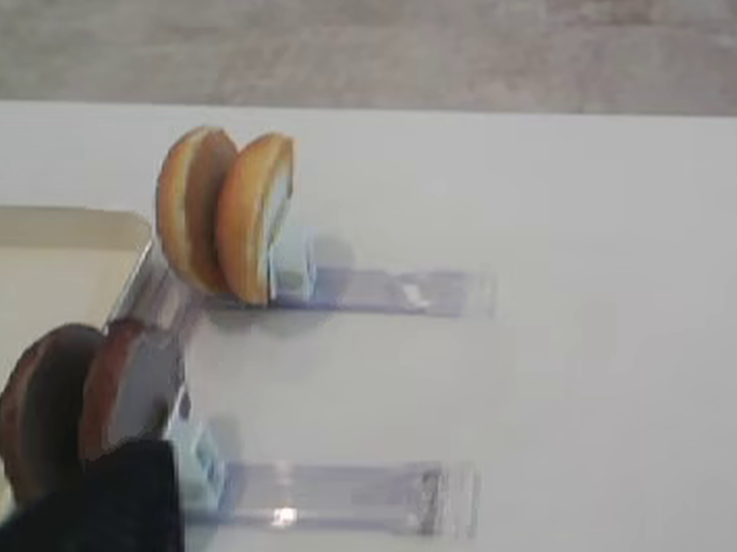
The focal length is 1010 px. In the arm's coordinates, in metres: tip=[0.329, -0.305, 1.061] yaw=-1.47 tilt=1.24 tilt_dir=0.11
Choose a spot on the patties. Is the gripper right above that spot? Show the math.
Patties: pixel (90, 411)
Going straight down, the gripper lands: below the picture
Offset right in the picture ≈ -0.164 m
Offset up in the picture ≈ 0.201 m
Picture right, in the arm's axes = (cos(yaw), sin(yaw)) = (cos(-1.47), sin(-1.47)) = (0.101, -0.995)
Picture up, in the arm's axes = (-sin(yaw), cos(yaw)) = (0.995, 0.101)
Move = offset right * picture right + offset up * picture up = -0.164 * (0.101, -0.995) + 0.201 * (0.995, 0.101) = (0.183, 0.183) m
New position = tip + move = (0.329, -0.305) + (0.183, 0.183) = (0.512, -0.122) m
Distance to move = sqrt(0.183^2 + 0.183^2) = 0.259 m
Lined up (within 0.02 m)? 0.259 >= 0.02, so no
